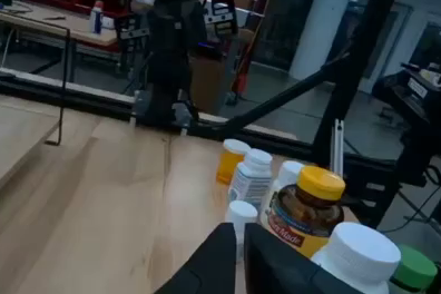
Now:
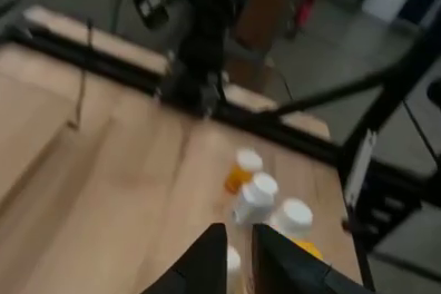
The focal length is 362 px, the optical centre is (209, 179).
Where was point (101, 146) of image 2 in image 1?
[88, 157]
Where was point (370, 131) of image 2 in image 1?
[338, 120]
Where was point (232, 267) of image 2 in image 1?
[251, 215]
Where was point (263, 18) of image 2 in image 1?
[207, 85]
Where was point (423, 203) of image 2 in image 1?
[401, 184]
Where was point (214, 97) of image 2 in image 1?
[187, 116]
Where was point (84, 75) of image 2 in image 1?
[57, 108]
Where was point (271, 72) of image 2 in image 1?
hidden
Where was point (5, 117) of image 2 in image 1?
out of view
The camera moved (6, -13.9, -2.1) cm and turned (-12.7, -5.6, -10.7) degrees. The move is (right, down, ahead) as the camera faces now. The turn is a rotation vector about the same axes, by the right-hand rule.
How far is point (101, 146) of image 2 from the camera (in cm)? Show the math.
Same point in image 1: (88, 157)
Lens distortion: small
Without the rotation = (88, 157) rotated by (12.7, 5.6, 10.7) degrees = (135, 56)
Parallax in y = 56 - 146 = -90 px
Pixels from centre = 56 - 179 = -123 px
Depth = (focal length * move down - pixels from centre * move ahead) / parallax = (362 * (-13.9) - (-123) * (-2.1)) / (-90) = (-5031.8 - 258.3) / (-90) = -5290.1 / (-90) = 58.8 cm
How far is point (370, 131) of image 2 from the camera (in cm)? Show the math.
Same point in image 1: (338, 120)
Lens distortion: small
Without the rotation = (338, 120) rotated by (12.7, 5.6, 10.7) degrees = (406, 61)
Parallax in y = 61 - 131 = -70 px
Pixels from centre = 61 - 179 = -118 px
Depth = (focal length * move down - pixels from centre * move ahead) / parallax = (362 * (-13.9) - (-118) * (-2.1)) / (-70) = (-5031.8 - 247.8) / (-70) = -5279.6 / (-70) = 75.4 cm
